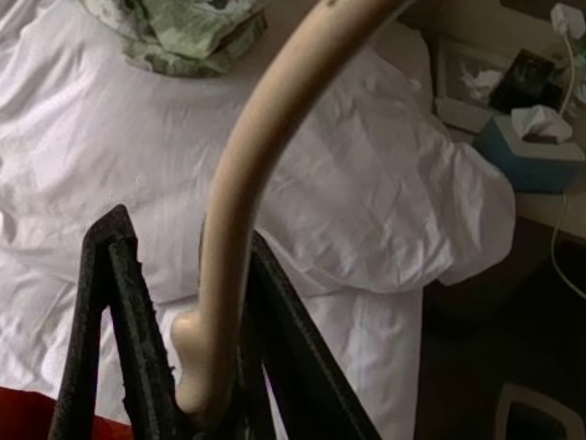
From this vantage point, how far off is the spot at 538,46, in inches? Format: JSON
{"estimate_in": 73.2}

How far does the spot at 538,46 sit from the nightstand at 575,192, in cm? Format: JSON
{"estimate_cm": 35.0}

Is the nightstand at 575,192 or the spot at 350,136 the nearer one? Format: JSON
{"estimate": "spot at 350,136"}

